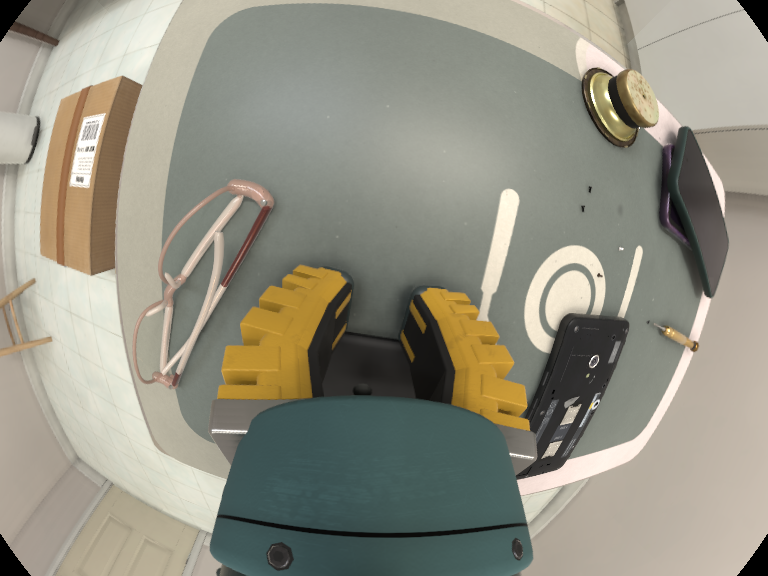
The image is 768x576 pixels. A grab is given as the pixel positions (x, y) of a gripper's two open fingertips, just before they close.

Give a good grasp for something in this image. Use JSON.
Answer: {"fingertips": [[605, 61], [635, 155]]}

